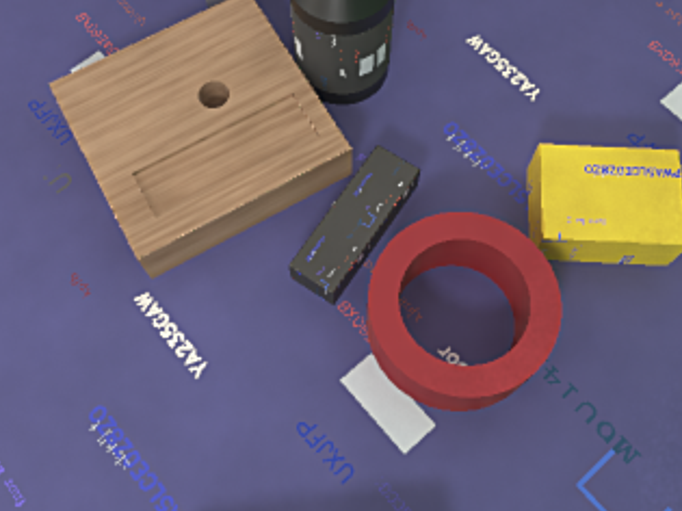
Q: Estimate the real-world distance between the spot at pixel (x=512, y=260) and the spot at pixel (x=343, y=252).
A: 4.0 inches
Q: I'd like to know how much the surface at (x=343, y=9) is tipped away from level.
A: 54 degrees
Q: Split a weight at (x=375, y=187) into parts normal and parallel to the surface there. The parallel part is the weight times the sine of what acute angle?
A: 0 degrees
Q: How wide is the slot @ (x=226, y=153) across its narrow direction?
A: 1.4 inches
